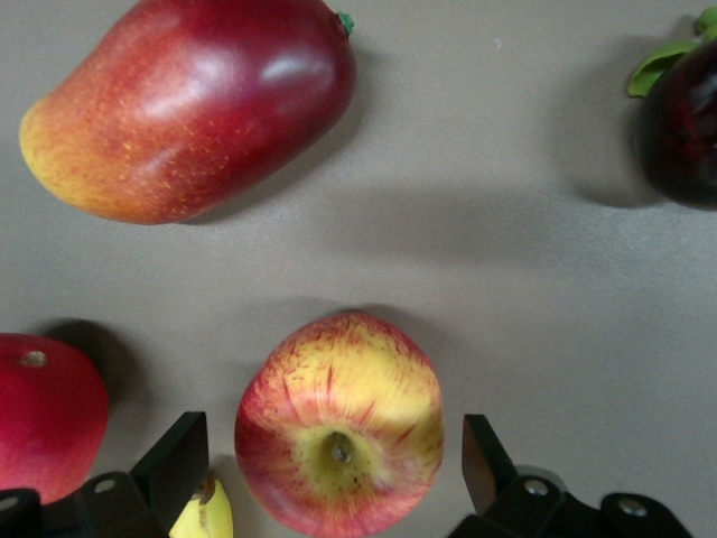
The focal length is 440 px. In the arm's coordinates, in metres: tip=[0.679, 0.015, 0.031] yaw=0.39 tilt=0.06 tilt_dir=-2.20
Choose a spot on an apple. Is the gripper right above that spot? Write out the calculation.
Apple: pixel (338, 441)
Spot straight below the gripper: (334, 438)
Error right in the image ≈ 0.005 m
Error up in the image ≈ 0.011 m
Image right, in the arm's axes = (cos(yaw), sin(yaw)) = (cos(0.39), sin(0.39)) = (0.925, 0.380)
Image up, in the arm's axes = (-sin(yaw), cos(yaw)) = (-0.380, 0.925)
Move = error right * image right + error up * image up = 0.005 * (0.925, 0.380) + 0.011 * (-0.380, 0.925) = (0.000, 0.012) m
New position = tip + move = (0.679, 0.015) + (0.000, 0.012) = (0.679, 0.027) m
Length of the move = sqrt(0.000^2 + 0.012^2) = 0.012 m
Lined up (within 0.02 m)? 0.012 < 0.02, so yes
